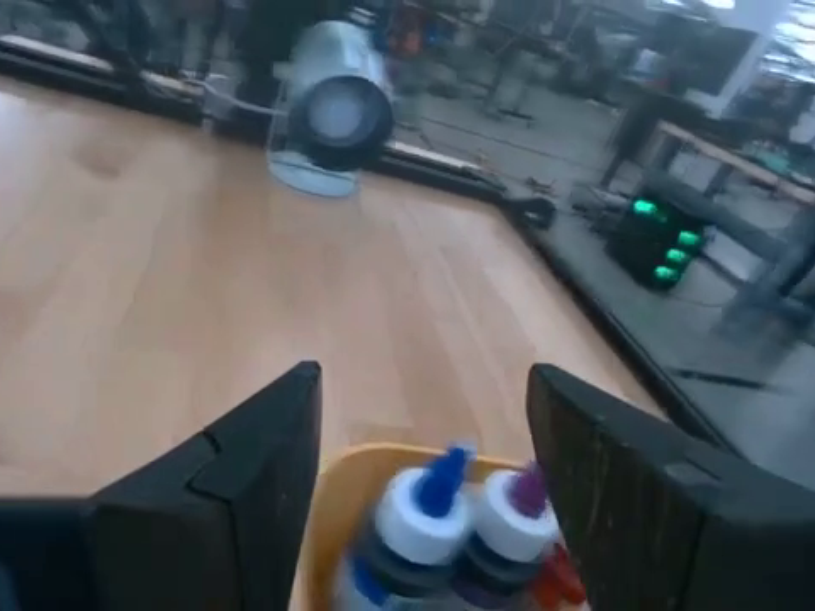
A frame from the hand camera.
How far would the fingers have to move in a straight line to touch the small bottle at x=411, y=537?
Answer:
8.1 cm
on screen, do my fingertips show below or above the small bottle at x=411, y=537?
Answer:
above
